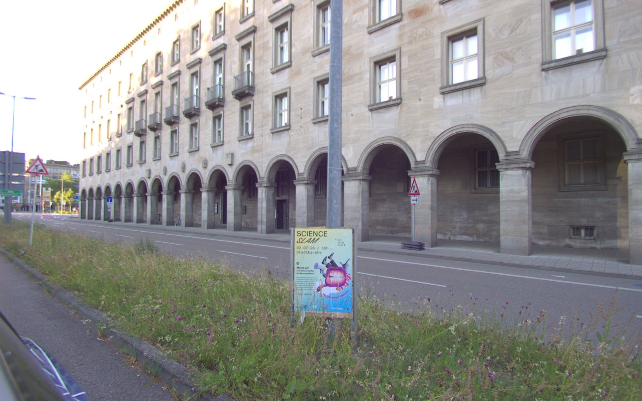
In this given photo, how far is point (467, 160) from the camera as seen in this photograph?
16.7 m

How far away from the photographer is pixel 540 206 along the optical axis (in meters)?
14.6

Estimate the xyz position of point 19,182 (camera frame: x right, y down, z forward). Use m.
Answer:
(-20.64, -1.11, 23.25)

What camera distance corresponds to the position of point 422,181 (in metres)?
14.6

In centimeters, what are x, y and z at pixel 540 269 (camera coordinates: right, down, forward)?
(677, 207, 1005)

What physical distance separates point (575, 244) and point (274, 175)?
16.2 meters

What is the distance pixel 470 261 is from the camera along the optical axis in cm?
1153

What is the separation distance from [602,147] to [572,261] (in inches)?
220

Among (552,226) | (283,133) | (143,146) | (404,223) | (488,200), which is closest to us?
(552,226)

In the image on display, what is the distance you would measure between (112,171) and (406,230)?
38439mm

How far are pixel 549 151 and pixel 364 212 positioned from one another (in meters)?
8.48

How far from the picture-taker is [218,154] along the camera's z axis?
25628mm

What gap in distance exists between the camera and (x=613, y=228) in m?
13.0

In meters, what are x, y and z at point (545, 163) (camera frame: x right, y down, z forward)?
(10.02, -1.52, 14.55)

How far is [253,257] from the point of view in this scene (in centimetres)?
1157

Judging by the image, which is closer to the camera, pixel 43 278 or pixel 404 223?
pixel 43 278

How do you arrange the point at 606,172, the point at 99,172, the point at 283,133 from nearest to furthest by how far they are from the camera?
1. the point at 606,172
2. the point at 283,133
3. the point at 99,172

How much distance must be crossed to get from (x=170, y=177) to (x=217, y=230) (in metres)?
8.12

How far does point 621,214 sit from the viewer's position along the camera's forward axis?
12872mm

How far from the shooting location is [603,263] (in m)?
10.3

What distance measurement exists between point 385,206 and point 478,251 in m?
7.20

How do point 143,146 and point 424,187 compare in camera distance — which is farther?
point 143,146

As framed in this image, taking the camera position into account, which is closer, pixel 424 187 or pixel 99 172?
pixel 424 187
